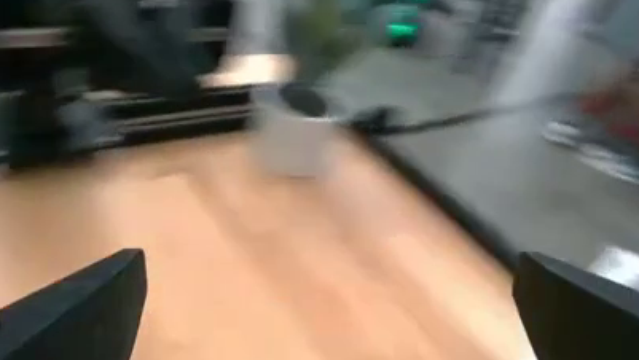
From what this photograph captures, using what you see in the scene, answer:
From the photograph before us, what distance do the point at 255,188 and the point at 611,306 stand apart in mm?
474

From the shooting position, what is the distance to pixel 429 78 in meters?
3.162

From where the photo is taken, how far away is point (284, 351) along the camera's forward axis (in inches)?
15.46

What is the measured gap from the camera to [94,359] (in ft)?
0.266

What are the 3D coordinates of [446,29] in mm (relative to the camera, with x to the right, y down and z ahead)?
(873, -1038, 3629)

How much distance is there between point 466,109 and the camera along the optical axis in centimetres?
293.9

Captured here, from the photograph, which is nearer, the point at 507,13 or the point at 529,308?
the point at 529,308

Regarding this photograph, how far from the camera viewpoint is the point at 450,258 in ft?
1.746

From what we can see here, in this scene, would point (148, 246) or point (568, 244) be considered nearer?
point (148, 246)

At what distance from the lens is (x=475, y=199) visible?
221.0cm

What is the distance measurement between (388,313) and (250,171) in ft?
0.712

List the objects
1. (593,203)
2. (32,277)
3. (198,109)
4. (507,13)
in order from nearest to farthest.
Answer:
(32,277) → (198,109) → (593,203) → (507,13)

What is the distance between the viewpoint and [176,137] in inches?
22.82

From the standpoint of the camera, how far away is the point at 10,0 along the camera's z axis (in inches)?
10.62

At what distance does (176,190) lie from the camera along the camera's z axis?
51.0 cm

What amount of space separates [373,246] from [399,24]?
3.079 metres

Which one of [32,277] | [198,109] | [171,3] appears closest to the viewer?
[171,3]

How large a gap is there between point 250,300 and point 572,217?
218.6 cm

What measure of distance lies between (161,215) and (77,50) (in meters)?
0.207

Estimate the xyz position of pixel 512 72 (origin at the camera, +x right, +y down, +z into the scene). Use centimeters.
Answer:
(130.5, -73.1, 360.1)

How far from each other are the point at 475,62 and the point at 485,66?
2.66 inches

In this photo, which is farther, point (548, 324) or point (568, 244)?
point (568, 244)

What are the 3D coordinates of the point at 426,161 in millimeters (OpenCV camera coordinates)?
(477, -83, 2370)
